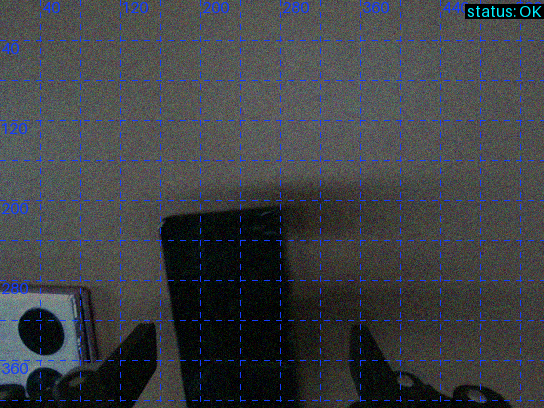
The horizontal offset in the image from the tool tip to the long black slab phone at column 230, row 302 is 1.4 centimetres left.
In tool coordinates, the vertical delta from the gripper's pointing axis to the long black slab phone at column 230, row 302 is 0.8 centimetres up.
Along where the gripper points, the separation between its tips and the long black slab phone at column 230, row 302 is 2.0 centimetres.
